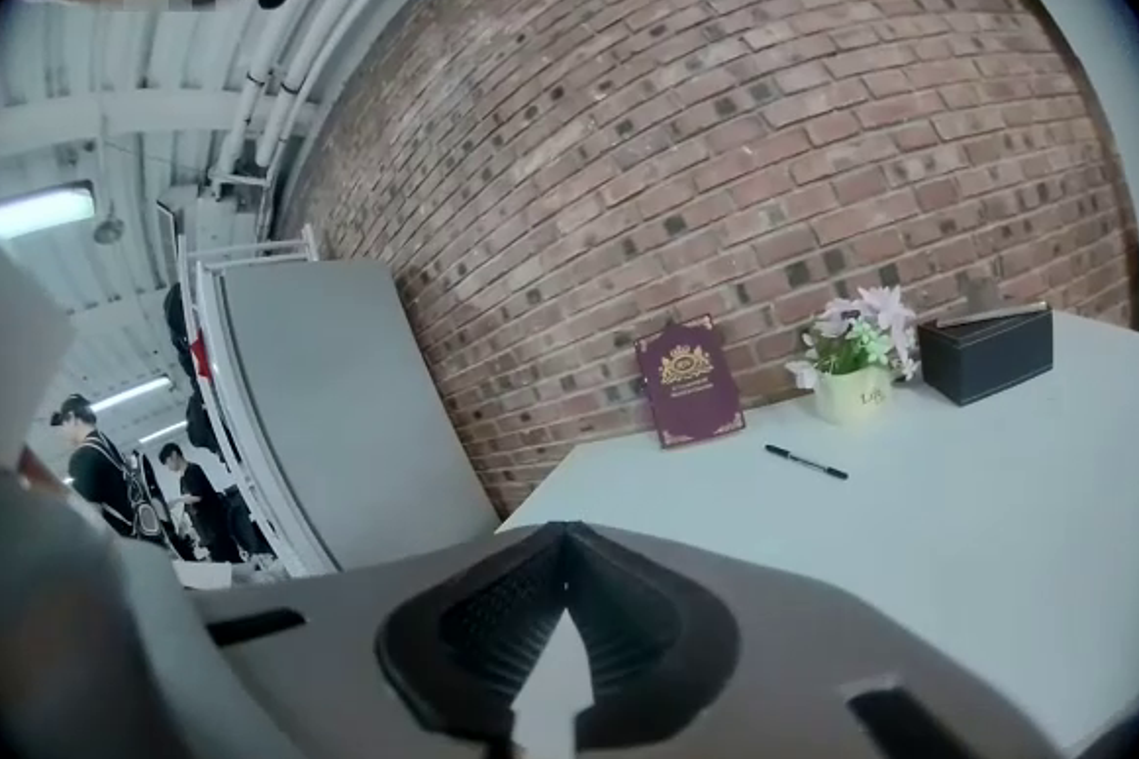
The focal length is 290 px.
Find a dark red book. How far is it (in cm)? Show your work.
Pixel: (689, 385)
Edges: (672, 324), (705, 439)
Size in pixels = sqrt((705 - 672)^2 + (439 - 324)^2) = 120 px
Actual size ≈ 22.1 cm
Distance = focal length * actual size / size in pixels = 290 * 22.1 / 120 = 53.4 cm
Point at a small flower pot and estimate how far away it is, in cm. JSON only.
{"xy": [838, 391], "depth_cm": 34.4}
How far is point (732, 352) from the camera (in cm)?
54.8
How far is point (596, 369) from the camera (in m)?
0.694
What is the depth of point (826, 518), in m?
0.234
